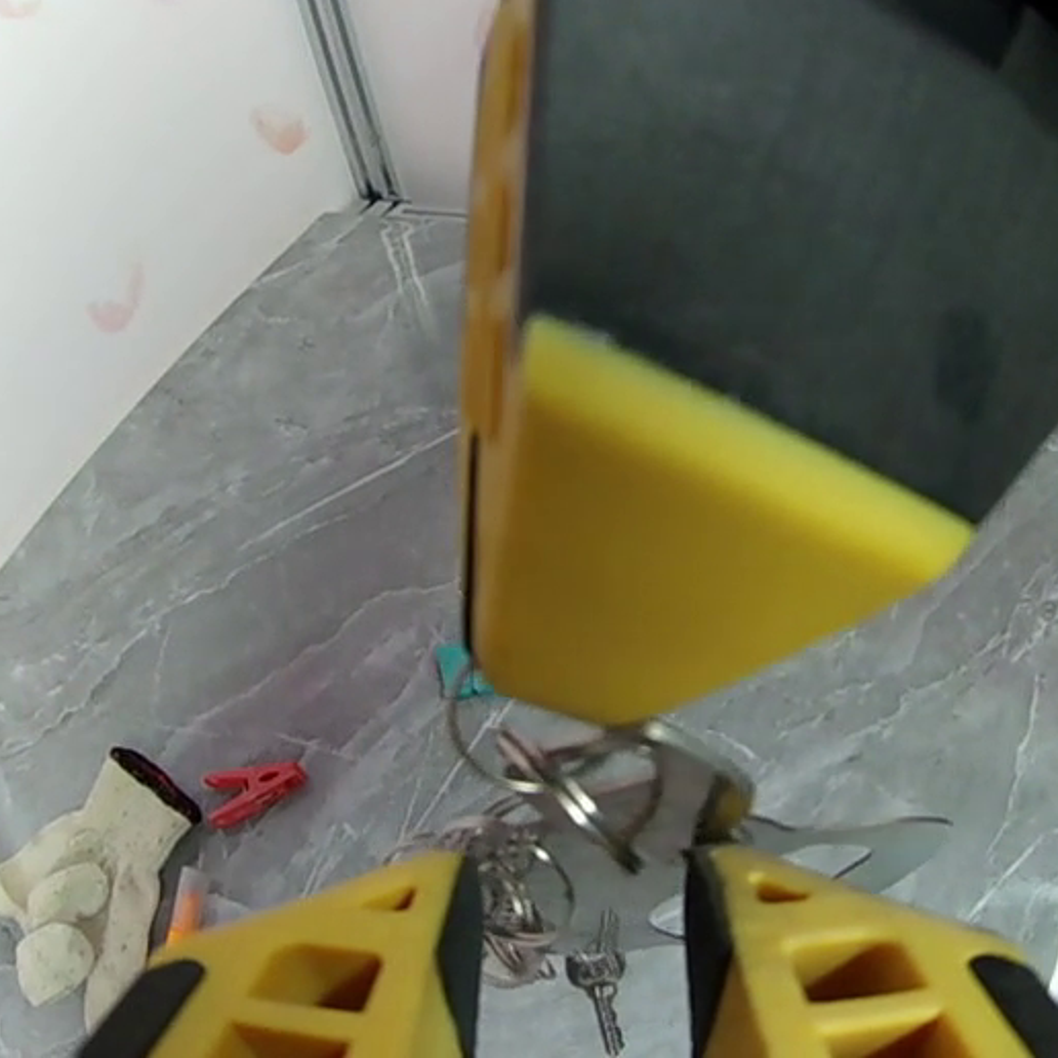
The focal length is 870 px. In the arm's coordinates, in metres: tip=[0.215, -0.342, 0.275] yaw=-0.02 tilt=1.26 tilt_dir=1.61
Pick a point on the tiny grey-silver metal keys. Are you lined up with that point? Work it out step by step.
Tiny grey-silver metal keys: pixel (595, 985)
Spot straight below the gripper: (696, 1043)
Offset right in the picture: about -0.041 m
Offset up in the picture: about 0.029 m
Picture right, in the arm's axes = (cos(yaw), sin(yaw)) = (cos(-0.02), sin(-0.02)) = (1.000, -0.020)
Picture up, in the arm's axes = (-sin(yaw), cos(yaw)) = (0.020, 1.000)
Move = offset right * picture right + offset up * picture up = -0.041 * (1.000, -0.020) + 0.029 * (0.020, 1.000) = (-0.040, 0.030) m
New position = tip + move = (0.215, -0.342) + (-0.040, 0.030) = (0.175, -0.312) m
Length of the move = sqrt((-0.040)^2 + 0.030^2) = 0.050 m
Lined up (within 0.02 m)? 0.050 >= 0.02, so no
